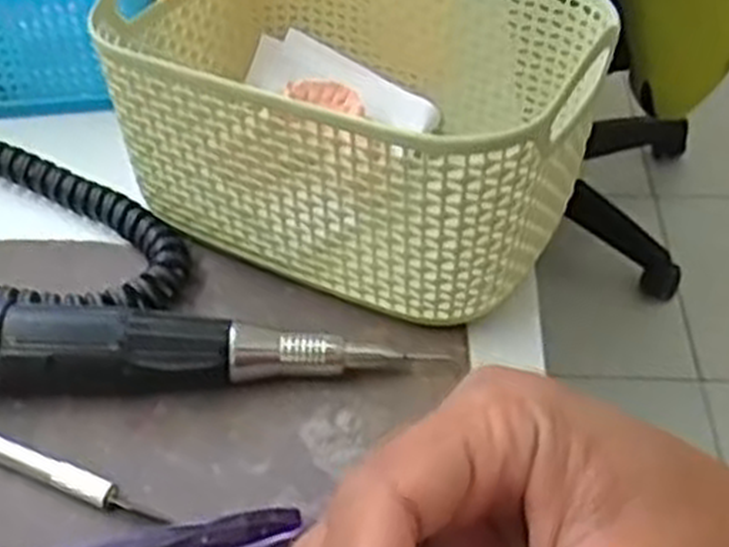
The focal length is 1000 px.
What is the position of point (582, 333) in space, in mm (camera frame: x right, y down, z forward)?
(313, 86, 1453)

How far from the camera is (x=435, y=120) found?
1.343 ft

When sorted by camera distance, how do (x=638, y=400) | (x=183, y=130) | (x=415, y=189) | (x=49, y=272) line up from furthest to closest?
(x=638, y=400) > (x=49, y=272) > (x=183, y=130) > (x=415, y=189)

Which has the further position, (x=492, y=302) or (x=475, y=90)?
(x=475, y=90)

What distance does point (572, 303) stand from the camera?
4.887 ft

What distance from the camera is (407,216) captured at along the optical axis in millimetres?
300

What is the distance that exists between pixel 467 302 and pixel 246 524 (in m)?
0.102

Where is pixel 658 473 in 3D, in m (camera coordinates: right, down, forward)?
(0.061, 0.041, 0.211)

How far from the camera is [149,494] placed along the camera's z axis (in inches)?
11.46

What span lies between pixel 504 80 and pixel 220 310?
0.461ft

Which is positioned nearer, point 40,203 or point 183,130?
point 183,130

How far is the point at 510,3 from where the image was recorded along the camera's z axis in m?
0.366

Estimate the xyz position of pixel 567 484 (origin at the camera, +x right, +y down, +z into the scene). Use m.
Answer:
(0.041, 0.043, 0.208)

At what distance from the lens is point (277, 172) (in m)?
0.314

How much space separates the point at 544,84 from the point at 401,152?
0.115 metres

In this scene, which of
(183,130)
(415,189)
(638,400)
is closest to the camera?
(415,189)

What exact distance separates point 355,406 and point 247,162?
0.084 meters

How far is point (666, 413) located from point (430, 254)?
1.159 m

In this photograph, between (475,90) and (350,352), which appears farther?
(475,90)

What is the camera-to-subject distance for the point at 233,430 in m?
0.310

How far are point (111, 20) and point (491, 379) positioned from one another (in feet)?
0.690

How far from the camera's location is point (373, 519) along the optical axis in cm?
18.7

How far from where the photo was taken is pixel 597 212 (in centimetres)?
147.3
